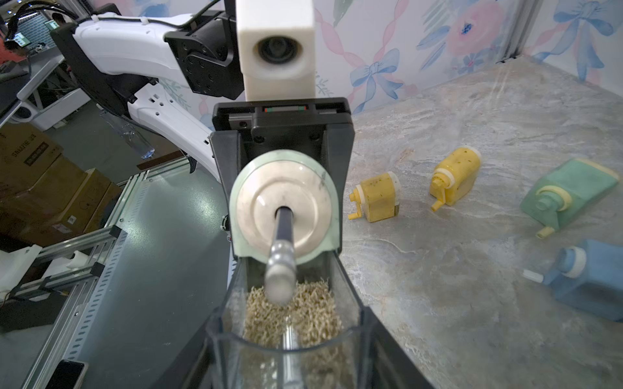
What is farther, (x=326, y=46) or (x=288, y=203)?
(x=326, y=46)

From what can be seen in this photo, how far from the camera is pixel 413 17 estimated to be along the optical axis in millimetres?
558

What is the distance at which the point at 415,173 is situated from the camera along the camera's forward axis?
473 millimetres

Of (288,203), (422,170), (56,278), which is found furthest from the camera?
(56,278)

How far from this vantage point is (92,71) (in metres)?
0.305

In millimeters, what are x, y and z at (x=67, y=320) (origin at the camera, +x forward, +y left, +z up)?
(510, 541, -276)

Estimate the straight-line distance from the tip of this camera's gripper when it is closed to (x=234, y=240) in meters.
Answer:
0.046

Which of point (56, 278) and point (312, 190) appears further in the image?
point (56, 278)

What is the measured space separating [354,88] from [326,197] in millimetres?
668

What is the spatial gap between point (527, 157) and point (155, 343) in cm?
79.0

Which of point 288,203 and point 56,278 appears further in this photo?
point 56,278

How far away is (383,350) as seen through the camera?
64 mm

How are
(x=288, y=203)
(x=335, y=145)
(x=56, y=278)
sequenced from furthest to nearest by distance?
(x=56, y=278) > (x=335, y=145) > (x=288, y=203)

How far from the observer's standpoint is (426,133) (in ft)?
1.740

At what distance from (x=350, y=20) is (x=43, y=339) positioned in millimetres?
1019

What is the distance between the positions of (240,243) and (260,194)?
0.027 meters

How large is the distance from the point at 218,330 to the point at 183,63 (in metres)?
0.271

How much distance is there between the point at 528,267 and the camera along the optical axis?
1.053 feet

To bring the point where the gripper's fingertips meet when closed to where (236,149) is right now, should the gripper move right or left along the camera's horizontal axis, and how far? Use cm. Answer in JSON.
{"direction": "left", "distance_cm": 4.0}

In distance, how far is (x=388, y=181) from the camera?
0.379 metres

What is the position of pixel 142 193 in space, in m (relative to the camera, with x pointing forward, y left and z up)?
(0.742, 0.528, 0.005)

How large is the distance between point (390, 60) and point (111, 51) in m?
0.639

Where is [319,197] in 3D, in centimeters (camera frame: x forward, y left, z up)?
(10.0, -1.0, -0.1)

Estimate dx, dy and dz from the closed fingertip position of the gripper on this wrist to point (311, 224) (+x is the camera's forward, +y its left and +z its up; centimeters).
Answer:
(0.5, -0.6, 3.8)

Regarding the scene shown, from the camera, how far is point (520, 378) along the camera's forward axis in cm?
26.2

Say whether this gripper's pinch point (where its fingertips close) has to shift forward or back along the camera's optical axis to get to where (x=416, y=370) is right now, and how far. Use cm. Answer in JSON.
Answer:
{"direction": "back", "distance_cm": 3.9}

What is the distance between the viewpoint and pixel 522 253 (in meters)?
0.333
